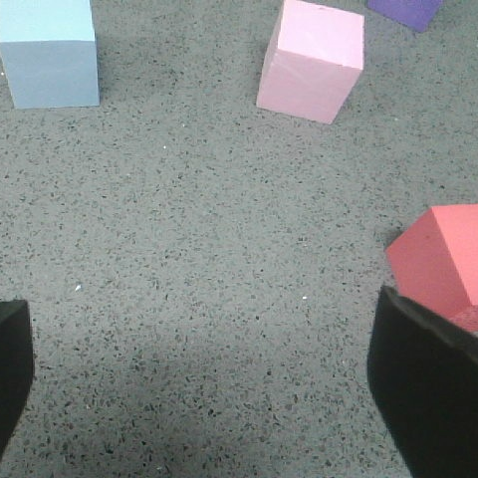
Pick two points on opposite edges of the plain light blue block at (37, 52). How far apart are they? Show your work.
Actual size ~ 5.9 cm
Opposite edges: (1, 54), (96, 51)
Size in the image = sqrt((96 - 1)**2 + (54 - 51)**2) = 95 px
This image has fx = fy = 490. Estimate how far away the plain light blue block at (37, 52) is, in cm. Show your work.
Depth = focal length * actual size / size in the image = 490 * 5.9 / 95 = 30.4 cm
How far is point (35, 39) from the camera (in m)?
0.309
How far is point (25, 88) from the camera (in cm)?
33.9
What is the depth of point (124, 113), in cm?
36.8
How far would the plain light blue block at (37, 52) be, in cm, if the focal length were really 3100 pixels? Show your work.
Depth = focal length * actual size / size in the image = 3100 * 5.9 / 95 = 192.5 cm
